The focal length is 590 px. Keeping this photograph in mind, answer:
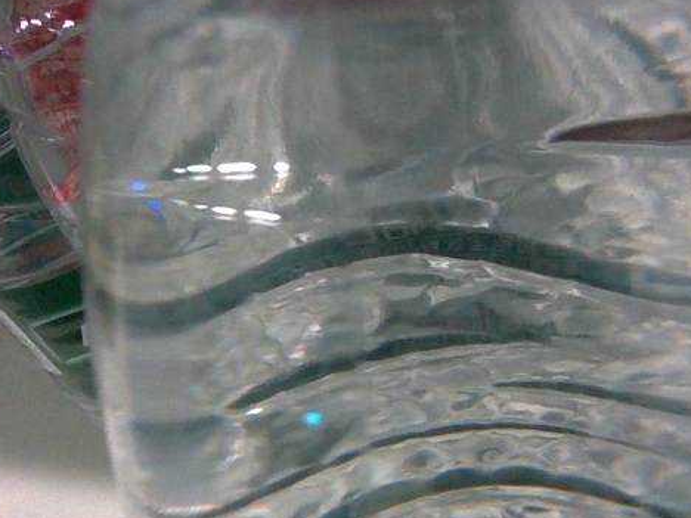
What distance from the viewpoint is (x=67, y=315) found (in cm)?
17.3

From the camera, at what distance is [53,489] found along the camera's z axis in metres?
0.253

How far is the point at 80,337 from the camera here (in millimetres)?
179

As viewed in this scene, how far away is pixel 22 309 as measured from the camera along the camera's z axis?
0.561 feet

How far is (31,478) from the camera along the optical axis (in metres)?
0.259

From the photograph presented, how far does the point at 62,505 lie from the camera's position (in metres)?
0.246
